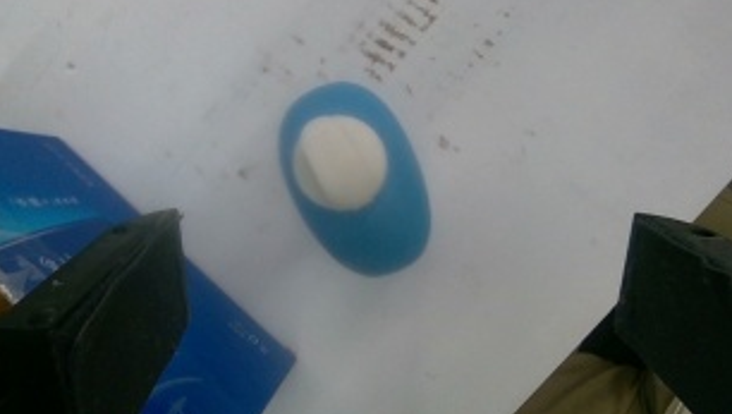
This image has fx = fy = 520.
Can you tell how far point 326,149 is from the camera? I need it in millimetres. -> Approximately 173 millimetres.
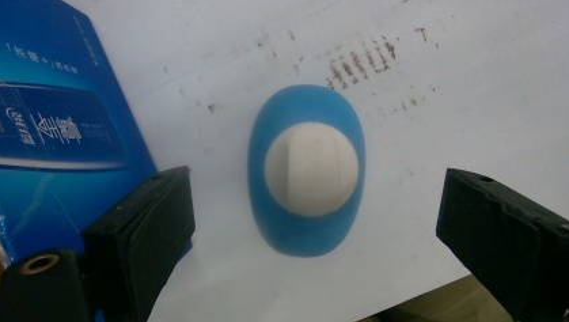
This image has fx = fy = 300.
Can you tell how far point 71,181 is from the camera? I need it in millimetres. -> Approximately 177 millimetres.
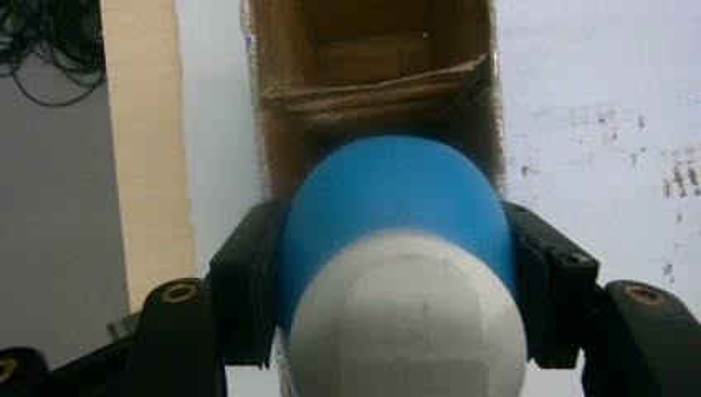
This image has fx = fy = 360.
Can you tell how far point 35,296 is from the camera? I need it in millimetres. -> Approximately 1104 millimetres.
